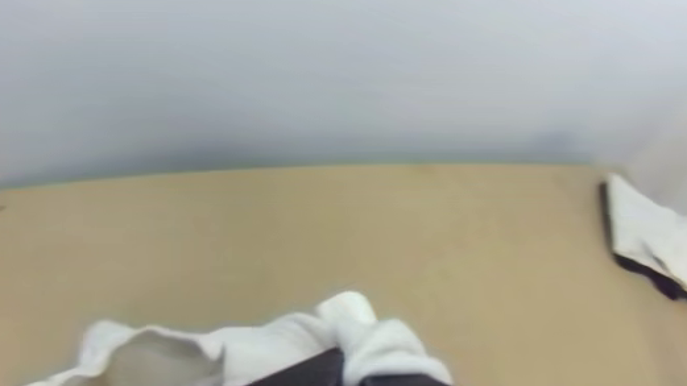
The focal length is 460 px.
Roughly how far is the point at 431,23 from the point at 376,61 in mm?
85

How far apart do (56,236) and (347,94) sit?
39.3 centimetres

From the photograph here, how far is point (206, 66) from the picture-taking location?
18.25 inches

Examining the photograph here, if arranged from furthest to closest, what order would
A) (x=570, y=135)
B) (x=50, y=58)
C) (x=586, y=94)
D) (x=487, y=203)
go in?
(x=570, y=135) → (x=586, y=94) → (x=487, y=203) → (x=50, y=58)

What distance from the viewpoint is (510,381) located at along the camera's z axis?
49.5cm

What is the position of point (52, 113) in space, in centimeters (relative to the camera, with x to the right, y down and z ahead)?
(-31.5, -9.4, 41.8)

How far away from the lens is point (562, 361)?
540 millimetres

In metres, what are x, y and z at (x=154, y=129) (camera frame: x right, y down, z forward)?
(-0.221, -0.078, 0.502)

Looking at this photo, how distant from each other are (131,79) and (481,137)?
1.905 feet

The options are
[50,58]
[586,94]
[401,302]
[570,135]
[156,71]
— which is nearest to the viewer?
[50,58]

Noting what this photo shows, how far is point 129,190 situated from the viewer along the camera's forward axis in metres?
0.497

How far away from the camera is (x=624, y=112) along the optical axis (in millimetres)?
895

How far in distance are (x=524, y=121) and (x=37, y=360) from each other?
0.816 metres

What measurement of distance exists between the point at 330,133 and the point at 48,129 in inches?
14.53

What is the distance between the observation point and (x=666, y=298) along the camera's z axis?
0.712 meters

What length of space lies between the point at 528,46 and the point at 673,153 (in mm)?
1055

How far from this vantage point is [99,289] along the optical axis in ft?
1.351

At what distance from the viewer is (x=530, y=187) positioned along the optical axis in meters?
0.748

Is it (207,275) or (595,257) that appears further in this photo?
(595,257)

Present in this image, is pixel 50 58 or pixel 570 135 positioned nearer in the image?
pixel 50 58

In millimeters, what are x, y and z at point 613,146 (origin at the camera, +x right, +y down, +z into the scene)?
(686, -134, 1014)

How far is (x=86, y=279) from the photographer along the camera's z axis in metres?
0.412

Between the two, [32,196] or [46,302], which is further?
[32,196]
